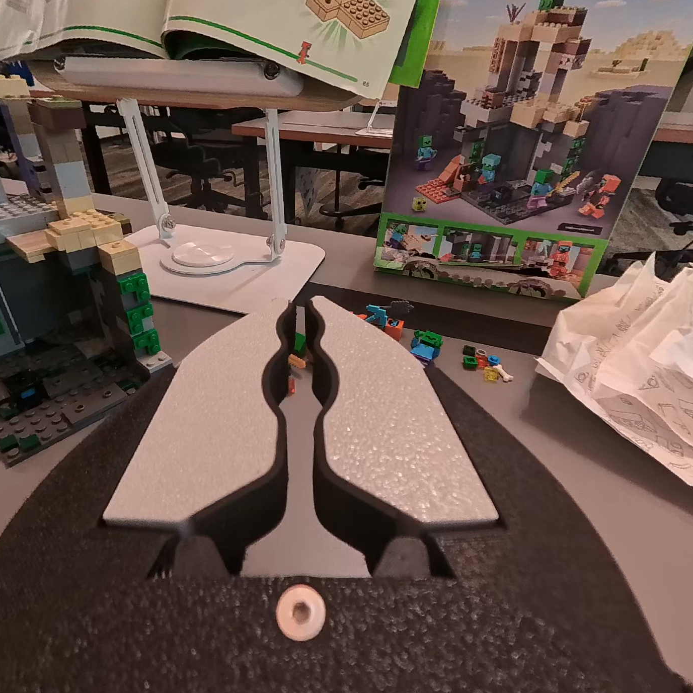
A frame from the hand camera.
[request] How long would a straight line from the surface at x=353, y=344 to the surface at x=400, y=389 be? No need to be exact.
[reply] 19 millimeters
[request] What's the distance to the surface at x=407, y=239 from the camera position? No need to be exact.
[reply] 392 millimeters
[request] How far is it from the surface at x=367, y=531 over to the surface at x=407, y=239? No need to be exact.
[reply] 351 millimeters
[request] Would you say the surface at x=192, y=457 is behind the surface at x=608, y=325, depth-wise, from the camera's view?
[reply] no
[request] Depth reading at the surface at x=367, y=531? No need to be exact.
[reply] 72 millimeters
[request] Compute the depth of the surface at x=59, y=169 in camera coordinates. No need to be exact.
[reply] 206 millimeters
